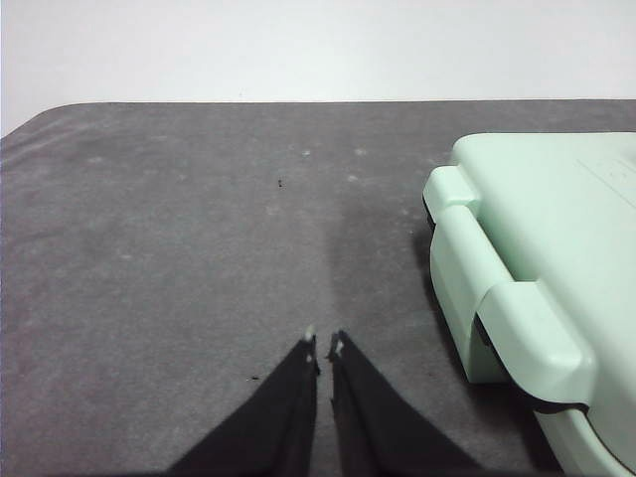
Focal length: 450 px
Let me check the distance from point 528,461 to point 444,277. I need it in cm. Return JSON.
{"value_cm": 10.0}
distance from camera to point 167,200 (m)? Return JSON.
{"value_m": 0.428}
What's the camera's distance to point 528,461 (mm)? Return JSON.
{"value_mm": 216}
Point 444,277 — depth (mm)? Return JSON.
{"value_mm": 264}
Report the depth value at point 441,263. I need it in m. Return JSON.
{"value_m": 0.269}
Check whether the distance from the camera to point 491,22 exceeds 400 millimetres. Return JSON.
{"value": true}
